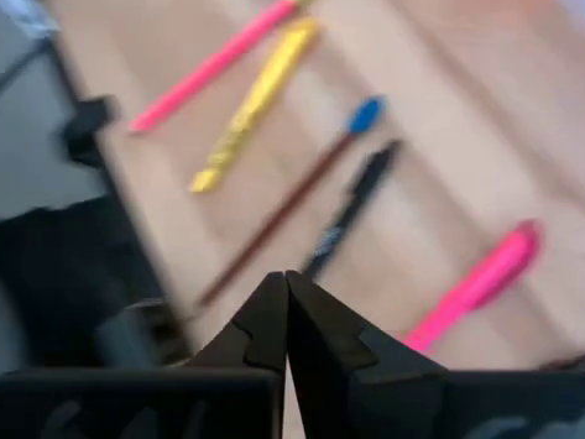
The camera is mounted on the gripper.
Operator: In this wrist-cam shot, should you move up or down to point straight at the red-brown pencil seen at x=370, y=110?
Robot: up
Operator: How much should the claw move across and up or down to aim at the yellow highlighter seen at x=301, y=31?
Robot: right by 2.5 centimeters, up by 7.8 centimeters
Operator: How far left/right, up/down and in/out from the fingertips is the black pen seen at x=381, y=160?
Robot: right by 6.6 centimeters, up by 0.8 centimeters, forward by 12.5 centimeters
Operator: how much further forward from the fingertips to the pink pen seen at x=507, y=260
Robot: 7.6 centimeters
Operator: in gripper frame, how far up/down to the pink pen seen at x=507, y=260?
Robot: down by 3.0 centimeters
